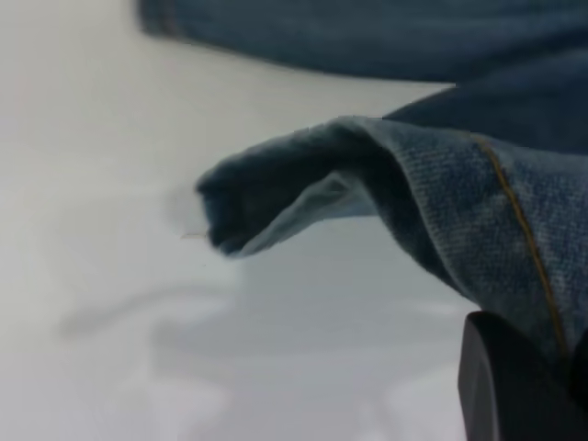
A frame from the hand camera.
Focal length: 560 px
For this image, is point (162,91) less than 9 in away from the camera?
No.

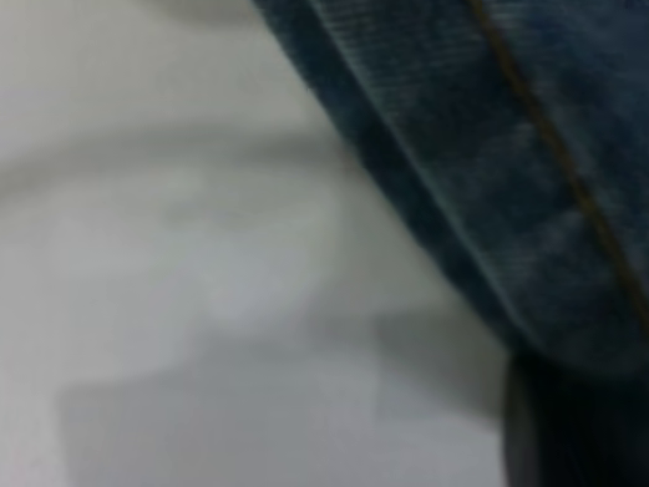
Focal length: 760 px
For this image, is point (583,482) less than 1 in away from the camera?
No.

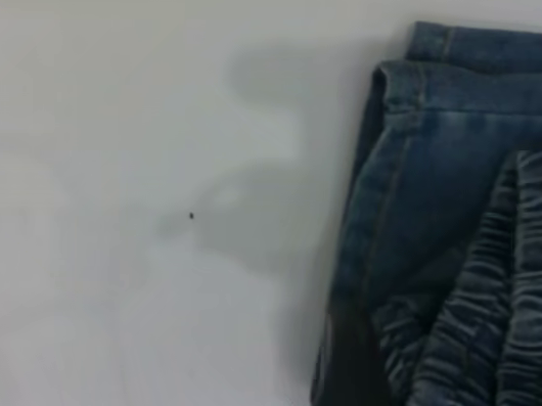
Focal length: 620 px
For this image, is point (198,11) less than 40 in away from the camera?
Yes.

